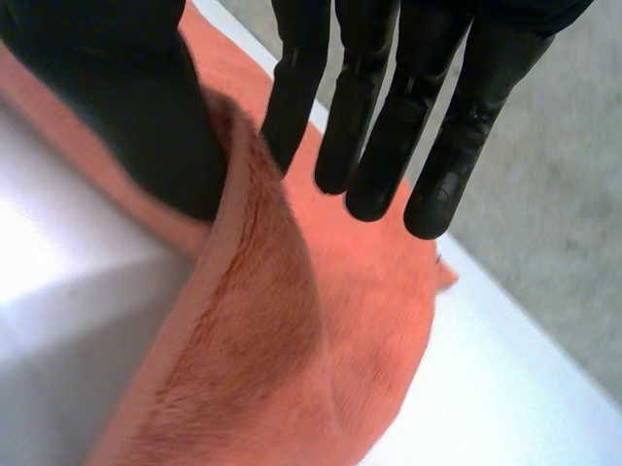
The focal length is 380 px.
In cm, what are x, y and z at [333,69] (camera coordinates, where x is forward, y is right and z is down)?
(61.8, 4.2, -26.0)

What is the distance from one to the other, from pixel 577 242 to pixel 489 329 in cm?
17.5

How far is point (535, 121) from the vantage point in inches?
19.71

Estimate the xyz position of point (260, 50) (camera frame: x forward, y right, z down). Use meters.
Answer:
(0.646, -0.079, -0.304)

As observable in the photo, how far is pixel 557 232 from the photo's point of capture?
0.510 meters

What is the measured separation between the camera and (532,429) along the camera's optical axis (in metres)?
0.389

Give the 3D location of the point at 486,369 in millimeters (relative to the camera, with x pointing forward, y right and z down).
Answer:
(406, 191, 149)

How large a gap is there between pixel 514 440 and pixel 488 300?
18.7 centimetres

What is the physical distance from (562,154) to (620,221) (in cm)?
10.8

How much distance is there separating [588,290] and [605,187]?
137 millimetres

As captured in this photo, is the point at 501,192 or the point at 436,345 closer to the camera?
the point at 436,345

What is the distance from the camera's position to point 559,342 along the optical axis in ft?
1.742

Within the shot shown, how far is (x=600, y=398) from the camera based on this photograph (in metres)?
0.505

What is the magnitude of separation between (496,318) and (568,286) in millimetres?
119

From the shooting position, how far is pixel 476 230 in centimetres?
55.9

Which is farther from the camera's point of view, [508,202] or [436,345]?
[508,202]

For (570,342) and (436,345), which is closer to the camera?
(436,345)

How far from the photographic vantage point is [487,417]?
0.359 metres

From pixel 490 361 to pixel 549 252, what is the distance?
0.198 meters

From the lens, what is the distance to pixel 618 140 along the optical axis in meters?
0.462

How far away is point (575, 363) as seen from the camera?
1.723 feet
